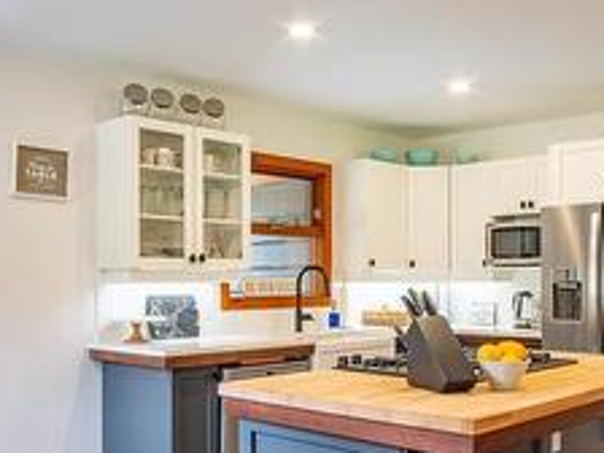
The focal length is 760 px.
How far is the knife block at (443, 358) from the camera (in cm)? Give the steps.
Endpoints: (438, 314), (438, 393)
Real size ≈ 22.3 cm
Size in the image = 393 − 314 = 79 px
Distance from the camera = focal length × real size / size in the image = 760 × 22.3 / 79 = 214.5 cm
